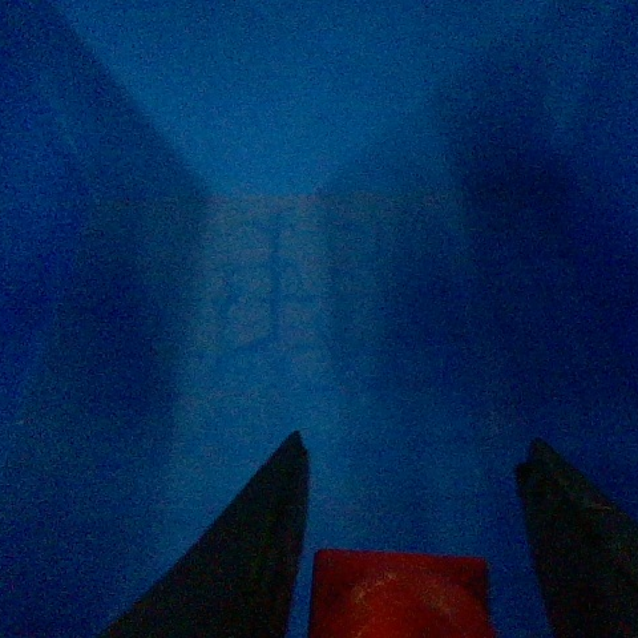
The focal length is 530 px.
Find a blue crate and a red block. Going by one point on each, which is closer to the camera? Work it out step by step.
Blue crate: at (327, 198), depth ~ 35.9 cm
Red block: at (398, 593), depth ~ 7.8 cm
Compare the depths: 7.8 < 35.9
Closer to the camera: red block
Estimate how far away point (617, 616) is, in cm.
6.9
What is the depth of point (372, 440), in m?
0.255
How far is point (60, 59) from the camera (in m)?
0.279
